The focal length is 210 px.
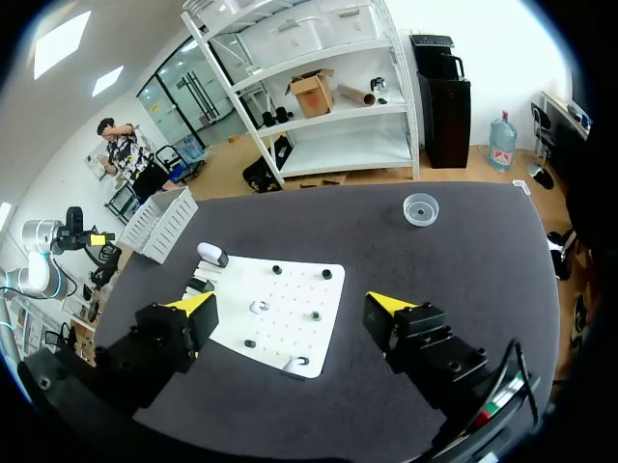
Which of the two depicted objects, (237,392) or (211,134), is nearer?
(237,392)

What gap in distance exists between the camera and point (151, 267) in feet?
1.583

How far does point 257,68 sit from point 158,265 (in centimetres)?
157.6

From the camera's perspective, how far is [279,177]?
5.735 feet

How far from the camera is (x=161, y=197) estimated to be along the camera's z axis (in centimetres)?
65.2

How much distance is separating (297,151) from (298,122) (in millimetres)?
606

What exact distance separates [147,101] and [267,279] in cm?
477.6

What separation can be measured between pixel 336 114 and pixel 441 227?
1128 millimetres

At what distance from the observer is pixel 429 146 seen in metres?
1.303

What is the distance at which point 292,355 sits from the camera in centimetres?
22.0

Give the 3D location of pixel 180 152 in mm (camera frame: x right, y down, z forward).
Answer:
(-2083, -1292, 3043)

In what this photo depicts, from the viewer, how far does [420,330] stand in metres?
0.060

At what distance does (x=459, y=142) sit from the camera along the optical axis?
1028 mm

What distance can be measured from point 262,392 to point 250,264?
213mm

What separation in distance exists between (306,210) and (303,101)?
1044 millimetres

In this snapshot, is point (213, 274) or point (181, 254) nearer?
point (213, 274)

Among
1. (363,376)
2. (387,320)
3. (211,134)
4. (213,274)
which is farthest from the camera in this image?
(211,134)

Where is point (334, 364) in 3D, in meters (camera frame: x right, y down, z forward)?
(0.044, 0.166, 0.200)

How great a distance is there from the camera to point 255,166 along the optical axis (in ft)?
6.508

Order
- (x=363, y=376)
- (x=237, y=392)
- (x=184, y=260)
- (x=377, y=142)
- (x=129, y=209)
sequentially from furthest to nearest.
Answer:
(x=129, y=209), (x=377, y=142), (x=184, y=260), (x=237, y=392), (x=363, y=376)

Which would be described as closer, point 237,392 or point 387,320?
point 387,320

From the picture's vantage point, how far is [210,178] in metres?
2.718

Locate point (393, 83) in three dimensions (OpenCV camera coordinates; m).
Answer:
(0.757, -1.121, 1.189)
